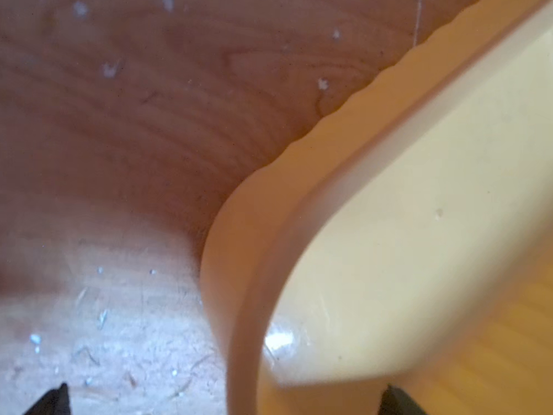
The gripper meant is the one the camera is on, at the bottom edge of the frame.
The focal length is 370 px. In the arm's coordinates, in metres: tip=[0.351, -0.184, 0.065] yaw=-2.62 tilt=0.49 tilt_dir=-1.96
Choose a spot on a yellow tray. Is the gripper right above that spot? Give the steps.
Yellow tray: pixel (489, 247)
Going straight down, the gripper lands at: (175, 319)
Error right in the picture ≈ 0.165 m
Error up in the picture ≈ 0.007 m
Picture right, in the arm's axes = (cos(yaw), sin(yaw)) = (cos(-2.62), sin(-2.62)) = (-0.867, -0.498)
Picture up, in the arm's axes = (-sin(yaw), cos(yaw)) = (0.498, -0.867)
Move = error right · picture right + error up · picture up = 0.165 · (-0.867, -0.498) + 0.007 · (0.498, -0.867) = (-0.140, -0.088) m
New position = tip + move = (0.351, -0.184) + (-0.140, -0.088) = (0.211, -0.272) m
Distance to move = √((-0.140)² + (-0.088)²) = 0.165 m
Lined up (within 0.02 m)? 0.165 ≥ 0.02, so no
